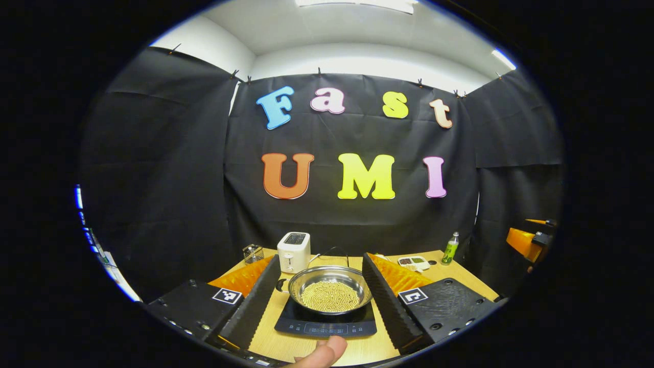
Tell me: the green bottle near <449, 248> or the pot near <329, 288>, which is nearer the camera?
The pot
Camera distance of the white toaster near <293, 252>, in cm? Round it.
About 60 cm
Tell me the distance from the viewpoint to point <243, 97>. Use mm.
About 987 mm
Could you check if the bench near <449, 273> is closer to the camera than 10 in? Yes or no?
No
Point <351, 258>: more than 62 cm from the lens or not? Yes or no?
Yes
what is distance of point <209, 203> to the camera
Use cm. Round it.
About 78 cm
